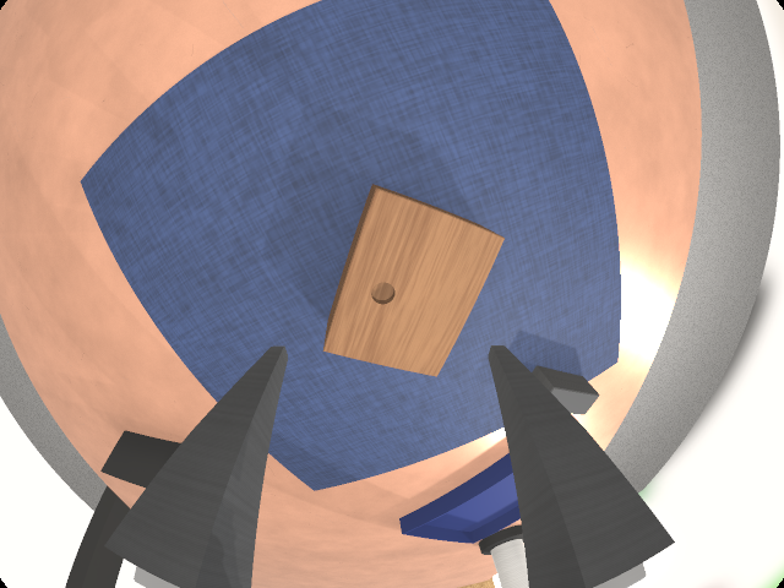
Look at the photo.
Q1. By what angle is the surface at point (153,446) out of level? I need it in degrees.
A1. 90

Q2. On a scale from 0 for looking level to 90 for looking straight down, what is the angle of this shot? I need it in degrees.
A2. 65

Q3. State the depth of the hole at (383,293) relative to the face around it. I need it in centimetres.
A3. 0.4

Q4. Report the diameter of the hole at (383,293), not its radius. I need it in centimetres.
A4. 1.1

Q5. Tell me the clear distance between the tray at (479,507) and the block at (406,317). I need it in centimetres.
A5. 16.9

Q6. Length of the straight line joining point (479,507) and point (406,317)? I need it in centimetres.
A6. 32.0

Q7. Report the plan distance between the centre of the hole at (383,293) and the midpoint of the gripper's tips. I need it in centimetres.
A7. 0.7

